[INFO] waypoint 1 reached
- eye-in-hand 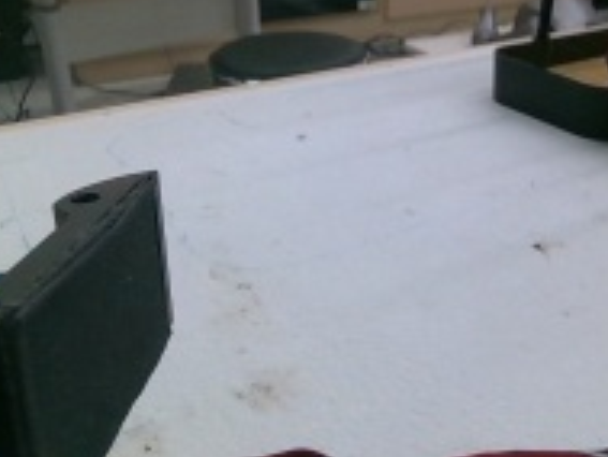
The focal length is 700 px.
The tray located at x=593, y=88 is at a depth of 349 mm.
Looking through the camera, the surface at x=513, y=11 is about 3235 mm away.
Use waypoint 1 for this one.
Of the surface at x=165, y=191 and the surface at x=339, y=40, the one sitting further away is the surface at x=339, y=40.
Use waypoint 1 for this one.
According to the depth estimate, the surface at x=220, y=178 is 336 mm from the camera.
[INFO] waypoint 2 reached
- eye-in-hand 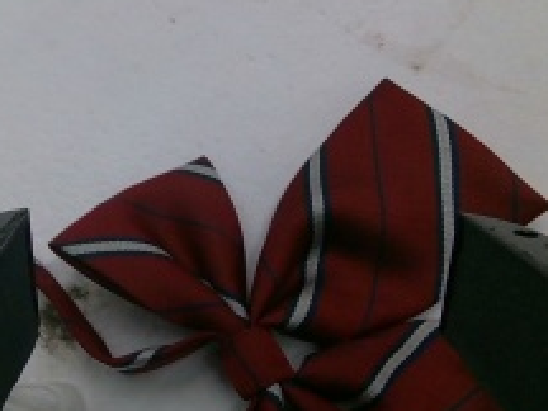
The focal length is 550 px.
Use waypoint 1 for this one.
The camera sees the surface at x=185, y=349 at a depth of 226 mm.
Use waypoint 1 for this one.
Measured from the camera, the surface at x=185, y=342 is 229 mm away.
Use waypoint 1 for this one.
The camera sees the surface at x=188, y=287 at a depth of 255 mm.
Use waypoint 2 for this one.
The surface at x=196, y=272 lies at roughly 160 mm from the camera.
